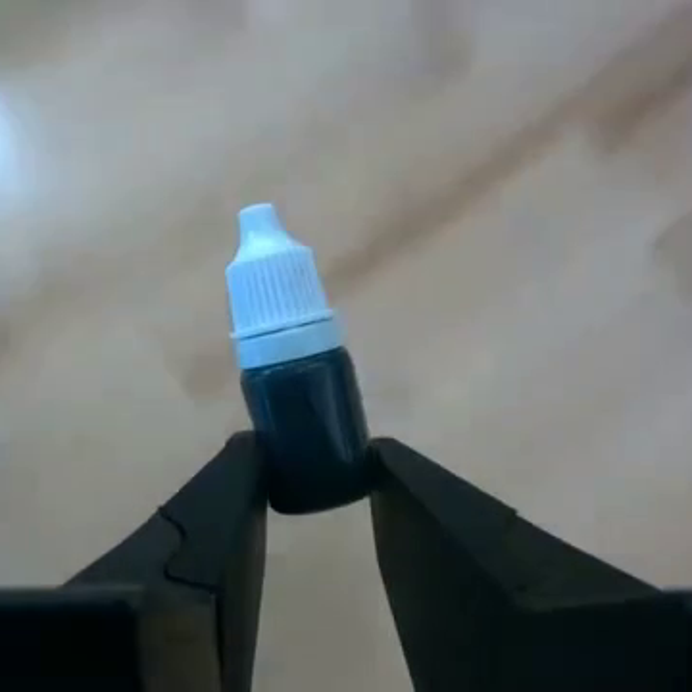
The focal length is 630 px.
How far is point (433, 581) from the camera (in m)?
0.075
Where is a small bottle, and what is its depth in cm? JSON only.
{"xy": [300, 383], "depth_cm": 9.3}
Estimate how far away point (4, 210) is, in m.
0.203
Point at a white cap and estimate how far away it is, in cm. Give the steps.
Position in the image: (287, 329)
Edge pixels: (230, 294), (315, 271)
Apparent size = sqrt((315 - 230)**2 + (294 - 271)**2) = 88 px
Physical size ~ 1.4 cm
Distance from the camera = focal length * physical size / apparent size = 630 * 1.4 / 88 = 10.0 cm
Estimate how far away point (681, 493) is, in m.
0.156
